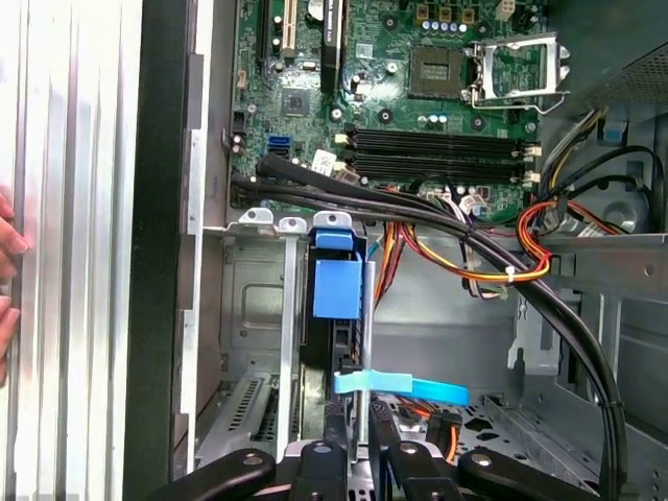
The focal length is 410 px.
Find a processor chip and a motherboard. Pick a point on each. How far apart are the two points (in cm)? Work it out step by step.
Processor chip: at (434, 65), depth: about 32.6 cm
Motherboard: at (351, 88), depth: about 32.3 cm
Difference across the image: about 6.9 cm
Depth difference = 32.6 - 32.3 = 0.3 cm
Straight-line distance = sqrt(difference across the image^2 + depth difference^2) = sqrt(6.9^2 + 0.3^2) = 6.9 cm
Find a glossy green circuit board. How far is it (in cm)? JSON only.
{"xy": [377, 47], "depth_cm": 32.6}
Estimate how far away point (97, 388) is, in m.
0.34
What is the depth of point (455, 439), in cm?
19.3
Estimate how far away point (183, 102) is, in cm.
16.6
